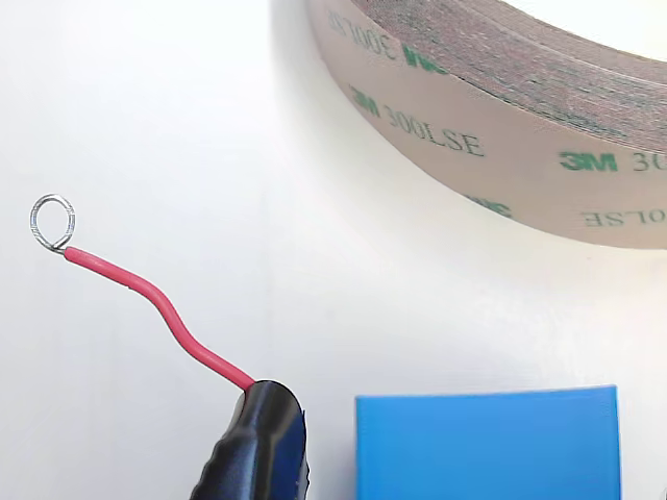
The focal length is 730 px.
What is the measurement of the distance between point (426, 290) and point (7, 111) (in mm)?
150

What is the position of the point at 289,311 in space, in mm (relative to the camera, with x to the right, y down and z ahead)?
(-16, 15, 180)

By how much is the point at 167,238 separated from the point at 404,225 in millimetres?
64

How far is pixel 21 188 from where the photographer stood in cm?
19.9

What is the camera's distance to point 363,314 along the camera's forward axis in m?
0.179

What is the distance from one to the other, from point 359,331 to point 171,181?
69 mm

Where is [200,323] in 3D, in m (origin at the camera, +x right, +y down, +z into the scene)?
(-0.039, 0.018, 0.179)

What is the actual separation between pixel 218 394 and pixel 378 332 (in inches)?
1.68

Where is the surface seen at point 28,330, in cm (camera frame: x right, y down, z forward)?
(-9.0, 2.2, 18.0)

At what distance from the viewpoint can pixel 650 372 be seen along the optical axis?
16.9 centimetres

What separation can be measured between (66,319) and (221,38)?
0.331 ft

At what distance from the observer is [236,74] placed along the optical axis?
0.692 ft

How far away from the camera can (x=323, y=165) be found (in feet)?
0.645

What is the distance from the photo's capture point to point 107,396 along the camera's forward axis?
6.77 inches

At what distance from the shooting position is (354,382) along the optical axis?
17.2cm

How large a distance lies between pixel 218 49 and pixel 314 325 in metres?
0.096

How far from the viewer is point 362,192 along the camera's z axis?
19.3 centimetres

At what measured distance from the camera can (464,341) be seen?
0.574ft
